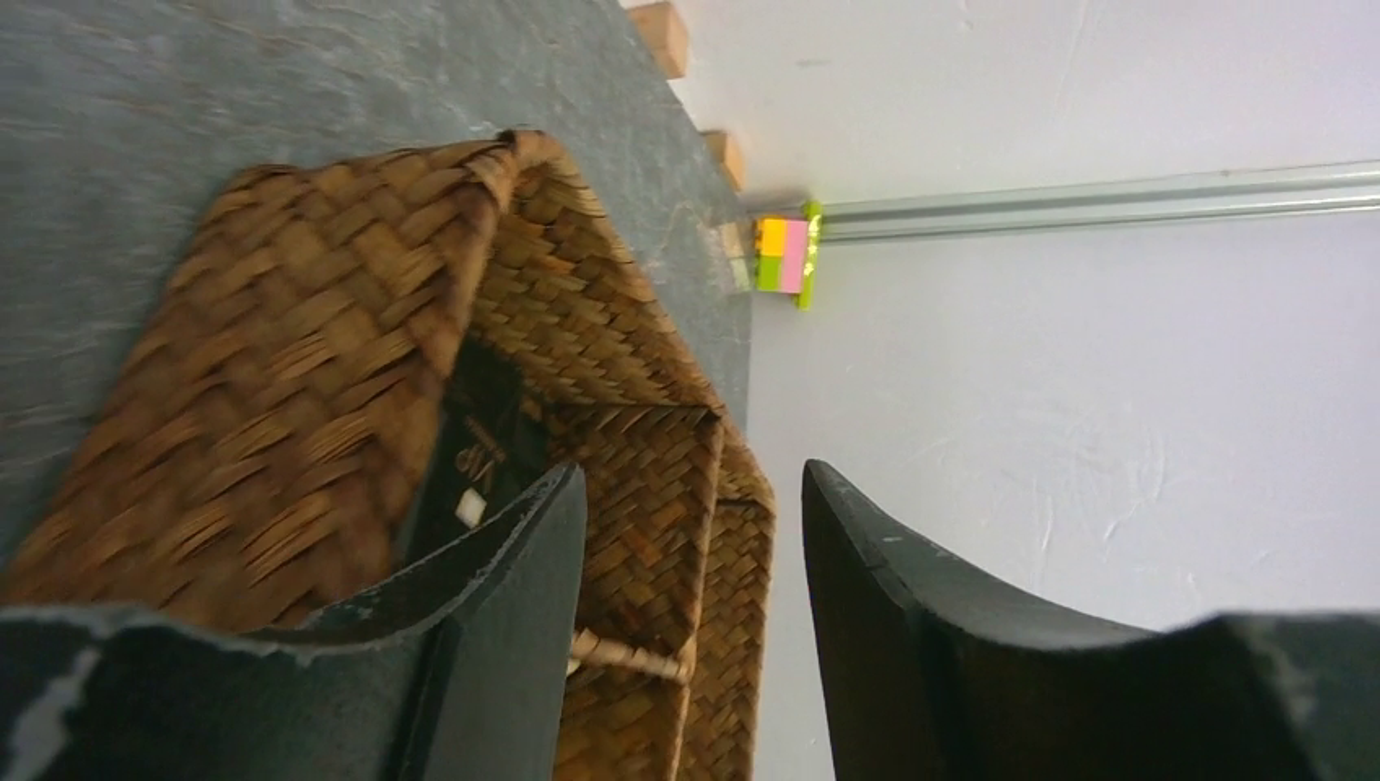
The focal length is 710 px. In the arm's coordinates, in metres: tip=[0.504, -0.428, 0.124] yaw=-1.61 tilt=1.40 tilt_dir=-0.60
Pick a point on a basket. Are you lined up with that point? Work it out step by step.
Basket: pixel (246, 472)
Going straight down, the gripper lands at: (311, 481)
Error right in the picture ≈ -0.058 m
Error up in the picture ≈ 0.002 m
Picture right, in the arm's axes = (cos(yaw), sin(yaw)) = (cos(-1.61), sin(-1.61)) = (-0.039, -0.999)
Picture up, in the arm's axes = (-sin(yaw), cos(yaw)) = (0.999, -0.039)
Move = error right × picture right + error up × picture up = -0.058 × (-0.039, -0.999) + 0.002 × (0.999, -0.039) = (0.004, 0.058) m
New position = tip + move = (0.504, -0.428) + (0.004, 0.058) = (0.508, -0.370) m
Distance to move = √(0.004² + 0.058²) = 0.058 m
Lined up (within 0.02 m)? 0.058 ≥ 0.02, so no
